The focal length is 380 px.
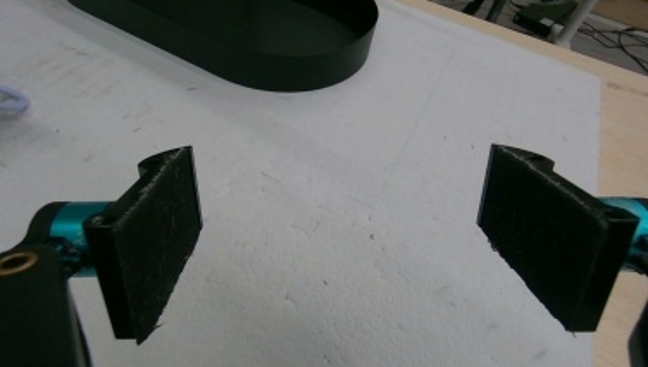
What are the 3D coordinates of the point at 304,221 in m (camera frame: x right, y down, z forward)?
(-0.011, 0.020, 0.200)

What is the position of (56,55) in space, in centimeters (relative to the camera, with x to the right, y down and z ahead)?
(-19.1, -9.1, 25.8)

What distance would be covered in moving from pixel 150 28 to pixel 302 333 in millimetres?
239

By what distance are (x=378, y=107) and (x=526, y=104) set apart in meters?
0.12

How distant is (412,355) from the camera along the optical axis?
164 mm

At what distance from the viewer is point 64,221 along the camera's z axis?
77mm

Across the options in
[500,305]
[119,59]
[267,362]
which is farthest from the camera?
[119,59]

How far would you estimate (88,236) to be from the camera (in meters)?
0.07

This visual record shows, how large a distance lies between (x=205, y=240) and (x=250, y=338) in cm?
5.4

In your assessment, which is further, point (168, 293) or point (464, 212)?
point (464, 212)

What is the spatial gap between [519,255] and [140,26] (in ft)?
0.95

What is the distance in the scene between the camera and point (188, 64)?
27.1 cm

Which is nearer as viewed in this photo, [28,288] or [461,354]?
[28,288]

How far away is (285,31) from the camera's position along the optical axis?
0.32 meters

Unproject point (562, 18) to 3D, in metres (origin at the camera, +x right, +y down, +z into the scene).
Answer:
(1.147, -0.797, 1.844)

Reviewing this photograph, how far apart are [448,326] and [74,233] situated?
15.8cm

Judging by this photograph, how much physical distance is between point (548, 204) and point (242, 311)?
0.13 meters

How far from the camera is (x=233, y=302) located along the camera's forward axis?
0.17 m

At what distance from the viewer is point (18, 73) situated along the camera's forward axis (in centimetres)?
24.1

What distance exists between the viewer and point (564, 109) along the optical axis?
30.0 centimetres

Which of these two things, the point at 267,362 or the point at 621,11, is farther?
the point at 621,11

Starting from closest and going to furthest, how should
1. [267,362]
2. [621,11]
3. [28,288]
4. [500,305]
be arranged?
[28,288]
[267,362]
[500,305]
[621,11]

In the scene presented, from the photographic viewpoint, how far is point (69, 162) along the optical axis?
20.2cm
